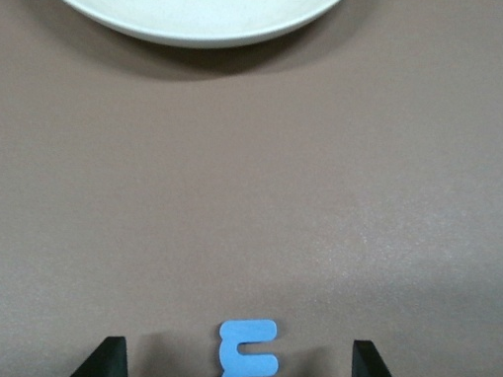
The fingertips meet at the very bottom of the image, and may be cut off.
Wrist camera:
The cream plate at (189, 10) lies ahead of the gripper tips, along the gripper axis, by 52 millimeters.
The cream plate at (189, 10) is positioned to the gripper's left.
